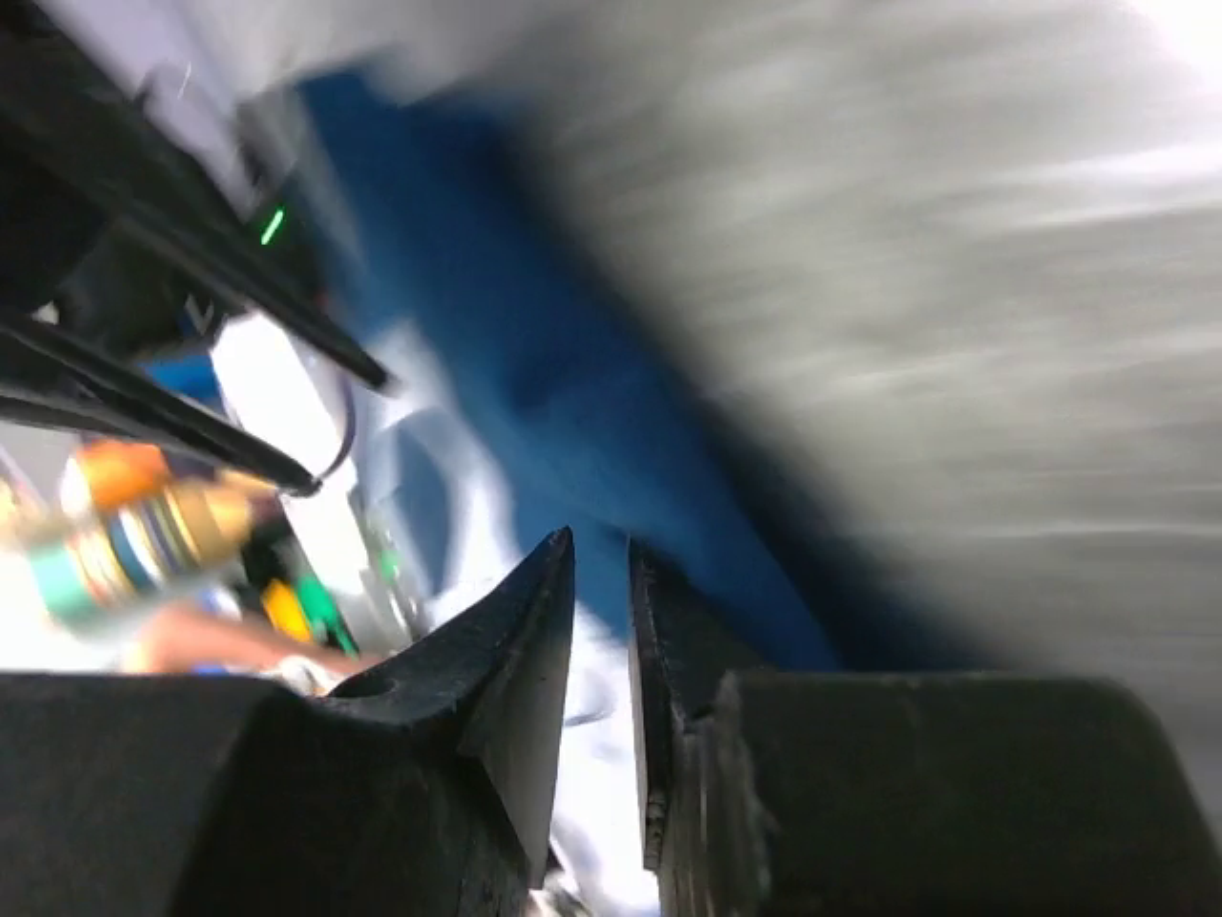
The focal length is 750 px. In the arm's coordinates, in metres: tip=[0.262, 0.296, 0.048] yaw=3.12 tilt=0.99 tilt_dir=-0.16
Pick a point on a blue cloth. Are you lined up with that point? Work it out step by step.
Blue cloth: at (587, 425)
Where the gripper would land if it went straight down: (601, 546)
Error right in the picture ≈ -0.015 m
Error up in the picture ≈ 0.018 m
Picture right, in the arm's axes = (cos(yaw), sin(yaw)) = (cos(3.12), sin(3.12)) = (-1.000, 0.022)
Picture up, in the arm's axes = (-sin(yaw), cos(yaw)) = (-0.022, -1.000)
Move = error right × picture right + error up × picture up = -0.015 × (-1.000, 0.022) + 0.018 × (-0.022, -1.000) = (0.015, -0.018) m
Target = tip + move = (0.262, 0.296) + (0.015, -0.018) = (0.277, 0.278) m
Distance to move = √(0.015² + (-0.018)²) = 0.023 m
Lined up (within 0.02 m)? 0.023 ≥ 0.02, so no
